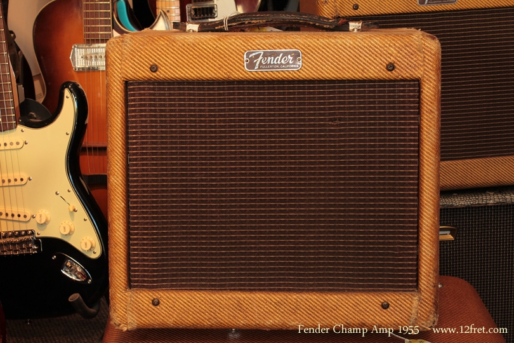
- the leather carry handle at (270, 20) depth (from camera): 89 centimeters
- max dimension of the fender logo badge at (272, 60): 6 centimeters
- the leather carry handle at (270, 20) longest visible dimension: 22 centimeters
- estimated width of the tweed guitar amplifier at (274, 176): 35 centimeters
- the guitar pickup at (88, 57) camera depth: 139 centimeters
